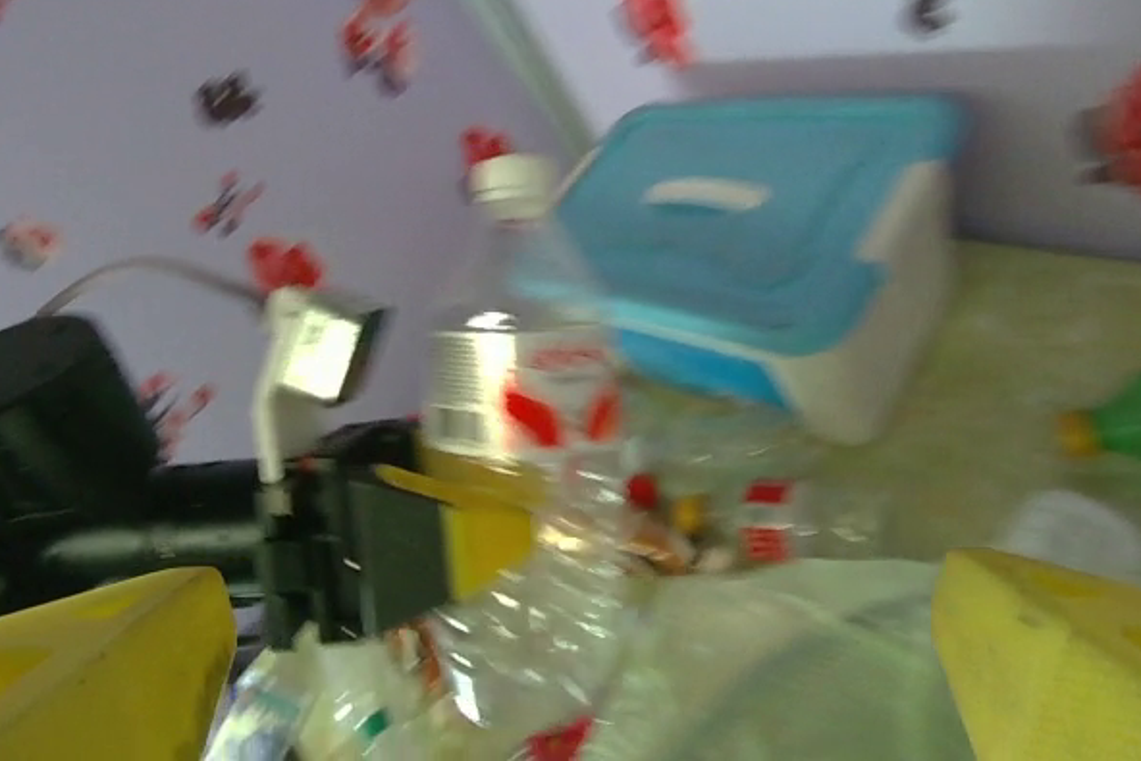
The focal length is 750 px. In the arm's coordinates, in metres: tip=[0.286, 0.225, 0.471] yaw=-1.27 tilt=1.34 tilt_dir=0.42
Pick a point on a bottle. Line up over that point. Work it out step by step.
Bottle: pixel (519, 403)
Going straight down, the gripper lands: below the picture
Offset right in the picture ≈ -0.075 m
Offset up in the picture ≈ 0.145 m
Picture right, in the arm's axes = (cos(yaw), sin(yaw)) = (cos(-1.27), sin(-1.27)) = (0.296, -0.955)
Picture up, in the arm's axes = (-sin(yaw), cos(yaw)) = (0.955, 0.296)
Move = offset right × picture right + offset up × picture up = -0.075 × (0.296, -0.955) + 0.145 × (0.955, 0.296) = (0.116, 0.115) m
New position = tip + move = (0.286, 0.225) + (0.116, 0.115) = (0.402, 0.340) m
Distance to move = √(0.116² + 0.115²) = 0.163 m
Lined up to begin with (within 0.02 m)? 0.163 ≥ 0.02, so no
